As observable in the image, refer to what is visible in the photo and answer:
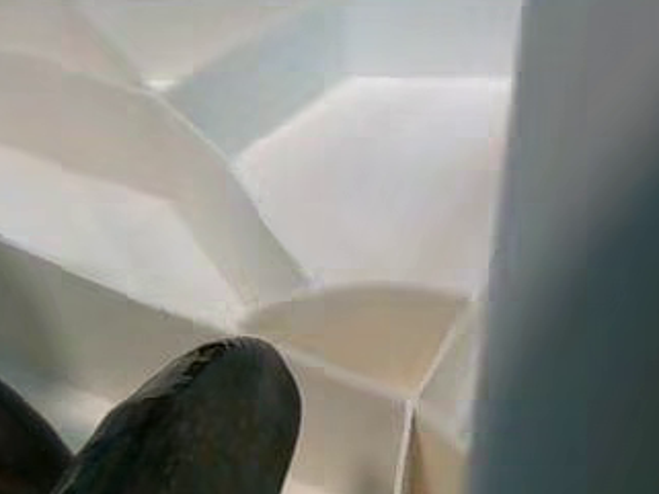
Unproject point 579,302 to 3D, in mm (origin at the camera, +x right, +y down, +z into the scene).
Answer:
(25, 6, 80)

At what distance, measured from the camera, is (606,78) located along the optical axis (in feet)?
0.320

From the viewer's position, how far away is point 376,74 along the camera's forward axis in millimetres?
265

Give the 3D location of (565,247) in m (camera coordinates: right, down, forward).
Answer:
(0.025, 0.000, 0.085)

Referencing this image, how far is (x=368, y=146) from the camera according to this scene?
0.221 metres

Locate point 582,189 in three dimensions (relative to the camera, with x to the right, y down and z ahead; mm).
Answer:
(27, -6, 87)

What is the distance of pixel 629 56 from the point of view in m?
0.092

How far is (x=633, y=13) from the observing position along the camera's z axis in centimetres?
9.5

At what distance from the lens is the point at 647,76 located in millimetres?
87

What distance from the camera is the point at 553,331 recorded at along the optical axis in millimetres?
82

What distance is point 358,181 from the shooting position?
0.206 m

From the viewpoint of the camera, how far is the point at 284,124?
0.234m
